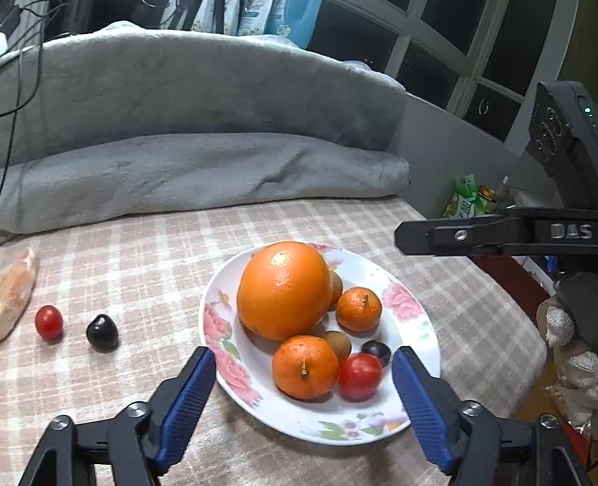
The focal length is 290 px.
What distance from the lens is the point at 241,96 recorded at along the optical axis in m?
0.320

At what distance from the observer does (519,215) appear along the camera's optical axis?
9.8cm

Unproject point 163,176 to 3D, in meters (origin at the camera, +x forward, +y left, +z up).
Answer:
(0.287, 0.145, 0.075)

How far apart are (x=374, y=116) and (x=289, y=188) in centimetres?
19.6

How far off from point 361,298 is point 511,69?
6.913 feet

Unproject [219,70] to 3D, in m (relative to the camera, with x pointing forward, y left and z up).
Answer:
(0.285, 0.090, 0.200)

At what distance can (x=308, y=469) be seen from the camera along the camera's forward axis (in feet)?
0.443

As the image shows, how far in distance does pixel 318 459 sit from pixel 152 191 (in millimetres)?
288

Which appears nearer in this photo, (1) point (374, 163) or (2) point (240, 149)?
(2) point (240, 149)

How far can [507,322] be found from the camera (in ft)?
0.983

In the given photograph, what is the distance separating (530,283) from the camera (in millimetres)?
595

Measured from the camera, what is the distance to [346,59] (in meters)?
1.164

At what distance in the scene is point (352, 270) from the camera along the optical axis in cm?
26.1

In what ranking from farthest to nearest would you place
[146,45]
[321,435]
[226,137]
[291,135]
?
[291,135], [226,137], [146,45], [321,435]

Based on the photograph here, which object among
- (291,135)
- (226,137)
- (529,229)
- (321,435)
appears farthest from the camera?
(291,135)

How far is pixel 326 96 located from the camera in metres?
0.376

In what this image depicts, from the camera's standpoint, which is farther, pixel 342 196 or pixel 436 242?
pixel 342 196

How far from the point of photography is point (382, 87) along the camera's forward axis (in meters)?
0.404

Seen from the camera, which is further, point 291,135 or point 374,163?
point 374,163

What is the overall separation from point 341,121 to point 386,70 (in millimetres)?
1189

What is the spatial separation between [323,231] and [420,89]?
158.3 centimetres

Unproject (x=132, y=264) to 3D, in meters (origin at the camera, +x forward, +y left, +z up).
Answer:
(0.232, 0.150, -0.016)

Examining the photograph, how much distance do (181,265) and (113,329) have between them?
9.3 centimetres
